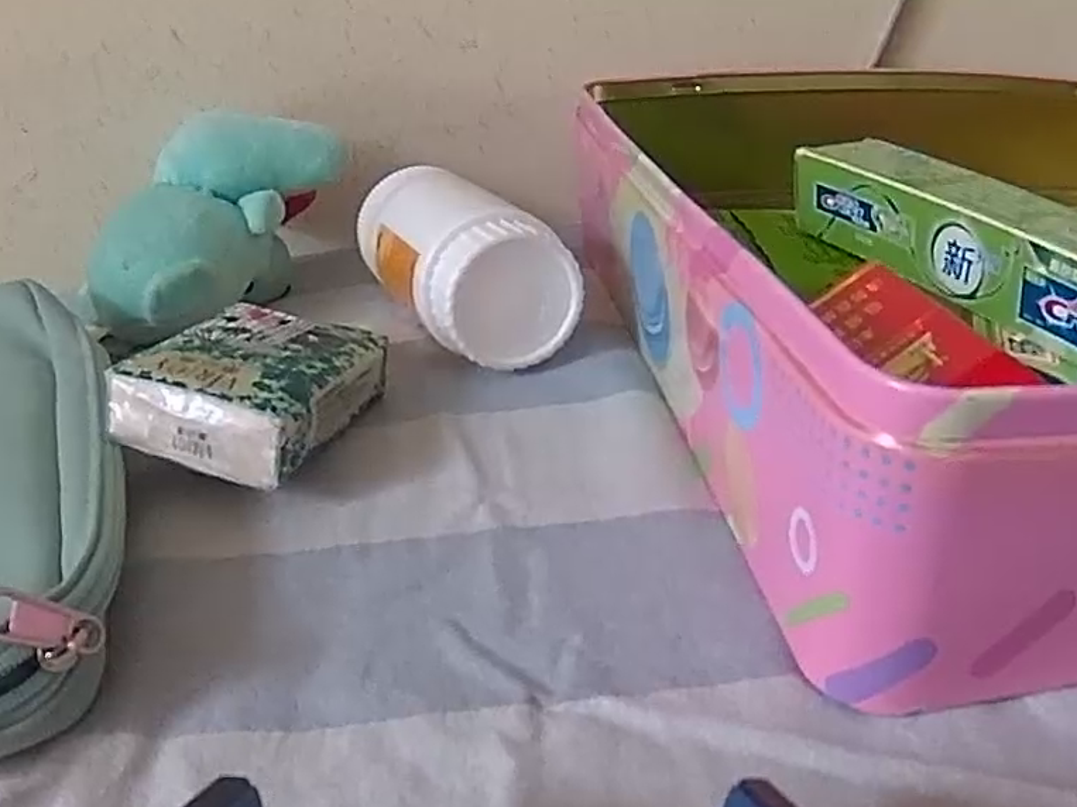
* **tissue pack in frame:** yes
* **pink biscuit tin visible:** yes
* **teal plush toy (x, y):** (205,233)
